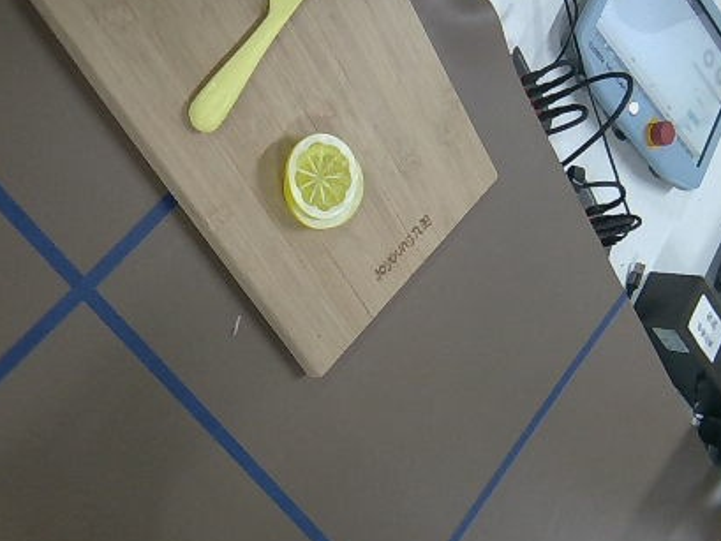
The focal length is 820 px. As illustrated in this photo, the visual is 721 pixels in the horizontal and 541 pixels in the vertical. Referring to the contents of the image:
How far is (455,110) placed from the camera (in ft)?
2.16

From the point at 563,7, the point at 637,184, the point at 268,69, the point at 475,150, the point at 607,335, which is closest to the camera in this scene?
the point at 268,69

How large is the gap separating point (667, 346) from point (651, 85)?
0.32 metres

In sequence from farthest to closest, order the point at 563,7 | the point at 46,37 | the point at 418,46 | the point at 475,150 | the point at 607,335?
the point at 563,7
the point at 607,335
the point at 475,150
the point at 418,46
the point at 46,37

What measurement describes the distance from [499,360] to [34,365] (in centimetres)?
40.8

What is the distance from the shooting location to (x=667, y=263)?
1063 mm

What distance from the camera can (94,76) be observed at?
476mm

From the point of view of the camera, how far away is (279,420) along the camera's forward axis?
59.1 centimetres

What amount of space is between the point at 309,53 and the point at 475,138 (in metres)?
0.17

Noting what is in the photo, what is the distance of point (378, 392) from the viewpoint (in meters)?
0.65

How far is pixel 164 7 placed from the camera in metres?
0.50

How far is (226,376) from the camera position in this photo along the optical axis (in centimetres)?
56.1

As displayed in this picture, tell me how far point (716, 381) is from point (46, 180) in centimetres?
87.6

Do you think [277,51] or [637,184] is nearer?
[277,51]

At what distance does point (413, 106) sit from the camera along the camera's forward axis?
629 millimetres

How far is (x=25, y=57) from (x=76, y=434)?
226mm

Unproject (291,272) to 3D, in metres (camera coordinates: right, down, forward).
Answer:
(-0.048, 0.001, 0.570)

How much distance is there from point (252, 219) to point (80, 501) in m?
0.21

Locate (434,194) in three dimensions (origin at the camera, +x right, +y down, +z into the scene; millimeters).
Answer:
(58, -59, 649)

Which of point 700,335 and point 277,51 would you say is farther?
point 700,335

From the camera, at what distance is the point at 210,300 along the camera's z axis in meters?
0.55

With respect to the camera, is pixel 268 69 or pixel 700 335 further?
pixel 700 335

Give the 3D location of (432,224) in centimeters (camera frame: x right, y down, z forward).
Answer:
(5.7, -3.6, 65.2)
